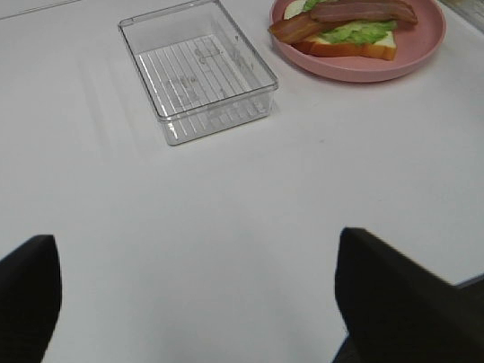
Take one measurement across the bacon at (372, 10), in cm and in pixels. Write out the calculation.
Actual size ≈ 12.5 cm
Edge pixels: (312, 9), (413, 11)
Size in the image = √((413 - 312)² + (11 - 9)²) = 101 px
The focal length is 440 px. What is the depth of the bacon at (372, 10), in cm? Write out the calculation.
Distance from the camera = focal length × actual size / size in the image = 440 × 12.5 / 101 = 54.5 cm
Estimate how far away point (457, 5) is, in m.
0.594
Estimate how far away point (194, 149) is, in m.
0.471
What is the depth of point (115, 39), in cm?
61.0
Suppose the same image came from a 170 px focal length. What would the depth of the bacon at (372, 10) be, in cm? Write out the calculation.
Distance from the camera = focal length × actual size / size in the image = 170 × 12.5 / 101 = 21.0 cm
